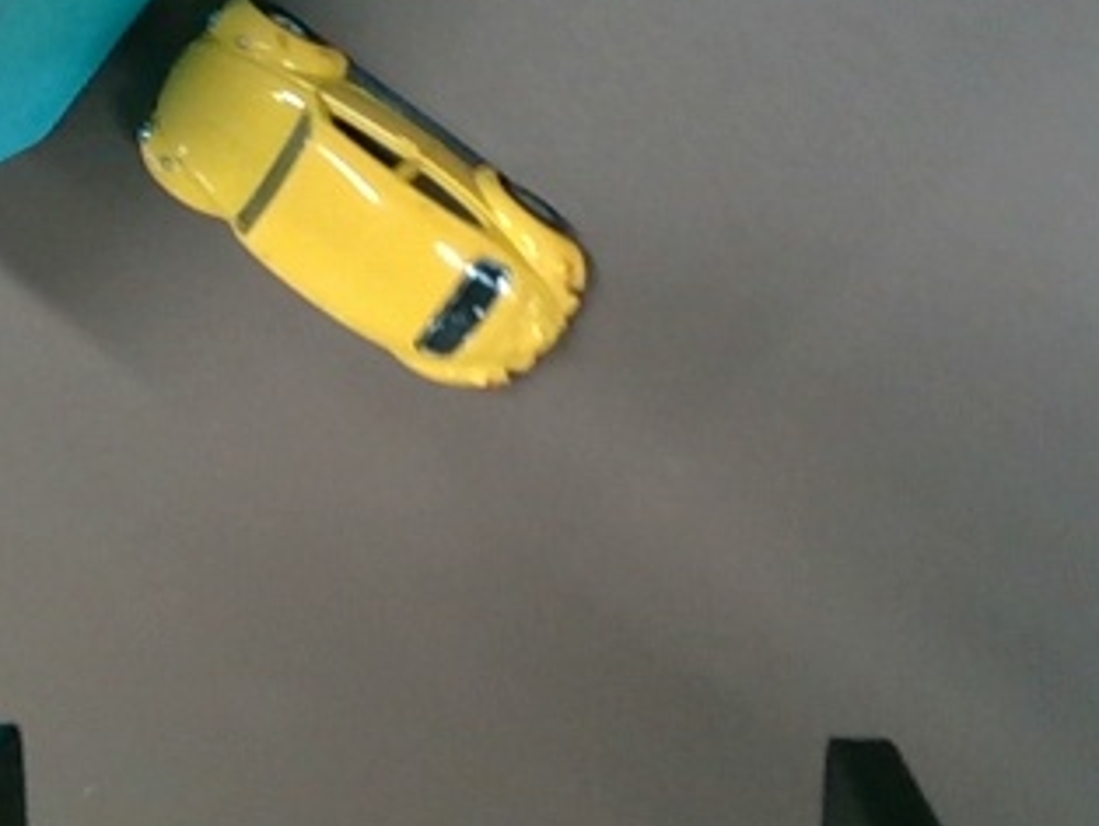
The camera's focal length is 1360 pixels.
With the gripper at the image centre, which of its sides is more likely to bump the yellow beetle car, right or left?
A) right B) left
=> B) left
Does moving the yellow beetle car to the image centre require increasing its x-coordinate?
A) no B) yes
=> B) yes
